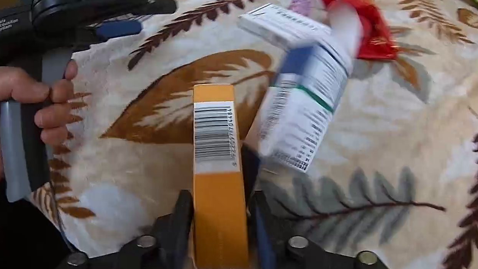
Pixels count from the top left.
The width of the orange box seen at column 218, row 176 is 24 millimetres.
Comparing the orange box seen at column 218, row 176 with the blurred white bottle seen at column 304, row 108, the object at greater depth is the blurred white bottle.
